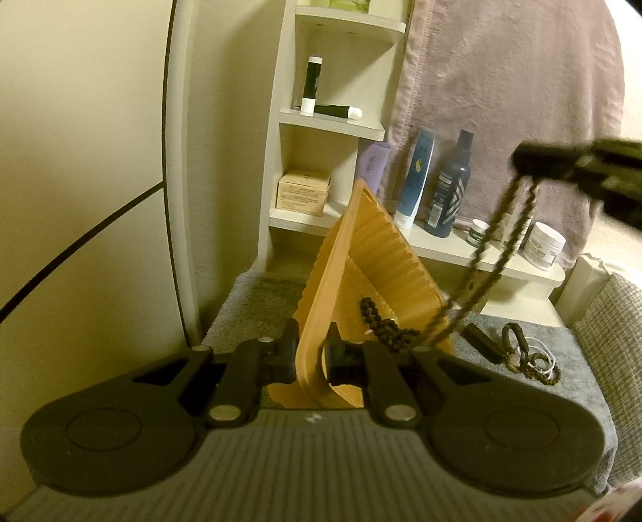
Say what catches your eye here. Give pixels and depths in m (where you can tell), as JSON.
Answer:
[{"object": "long dark bead necklace", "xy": [503, 261]}, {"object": "pink towel", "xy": [513, 80], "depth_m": 0.299}, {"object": "orange ribbed tray", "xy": [385, 256], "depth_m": 0.354}, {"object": "dark beaded bracelet", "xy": [381, 321]}, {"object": "black clip", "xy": [482, 341], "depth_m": 0.347}, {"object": "grey mat", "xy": [256, 305], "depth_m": 0.366}]

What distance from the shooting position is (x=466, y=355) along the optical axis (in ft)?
1.124

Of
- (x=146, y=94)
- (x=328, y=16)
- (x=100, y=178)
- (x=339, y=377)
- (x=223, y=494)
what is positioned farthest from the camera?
(x=146, y=94)

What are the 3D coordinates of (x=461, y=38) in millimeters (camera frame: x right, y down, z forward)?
(196, -288, 286)

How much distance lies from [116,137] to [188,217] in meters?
0.218

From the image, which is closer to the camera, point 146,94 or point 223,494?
point 223,494

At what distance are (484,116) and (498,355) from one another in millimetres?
330

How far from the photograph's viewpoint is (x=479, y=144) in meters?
0.360

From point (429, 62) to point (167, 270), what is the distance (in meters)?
0.516

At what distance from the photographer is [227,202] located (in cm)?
48.1

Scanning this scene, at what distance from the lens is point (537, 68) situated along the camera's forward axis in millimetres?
278

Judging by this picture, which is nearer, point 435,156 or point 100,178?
point 100,178

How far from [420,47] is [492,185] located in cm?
22.7

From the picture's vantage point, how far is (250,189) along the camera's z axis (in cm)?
46.7

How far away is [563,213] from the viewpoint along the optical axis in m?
0.382

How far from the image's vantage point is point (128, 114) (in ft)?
0.914

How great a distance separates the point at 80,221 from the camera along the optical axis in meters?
0.248

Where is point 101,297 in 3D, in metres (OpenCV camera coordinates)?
(-0.270, 0.055, 0.304)
